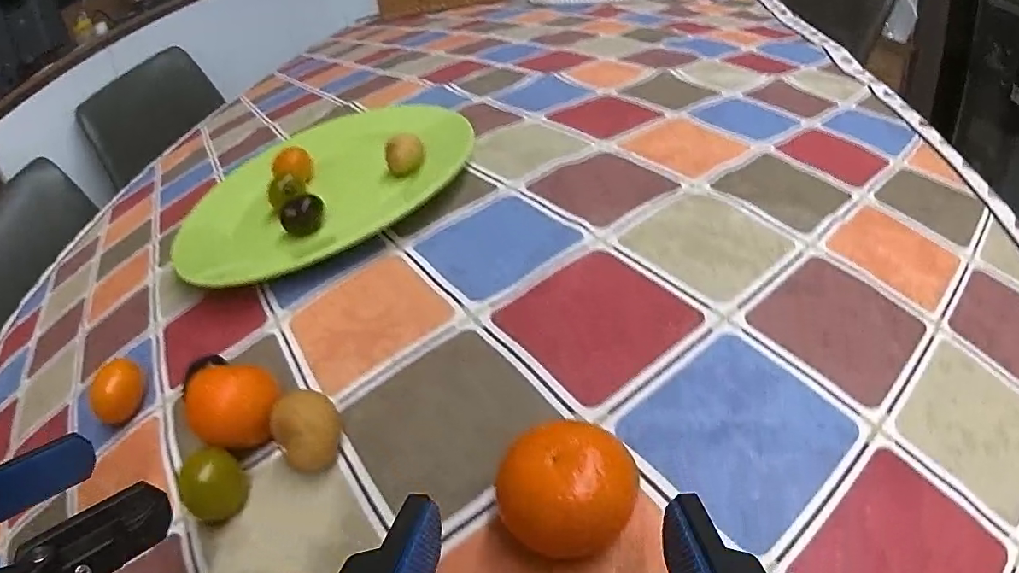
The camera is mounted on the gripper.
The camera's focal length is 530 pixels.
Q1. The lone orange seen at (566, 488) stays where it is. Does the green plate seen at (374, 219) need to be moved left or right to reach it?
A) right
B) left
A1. A

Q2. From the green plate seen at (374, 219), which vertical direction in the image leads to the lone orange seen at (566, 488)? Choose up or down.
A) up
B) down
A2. B

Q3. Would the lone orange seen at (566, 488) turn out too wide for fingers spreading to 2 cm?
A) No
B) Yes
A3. B

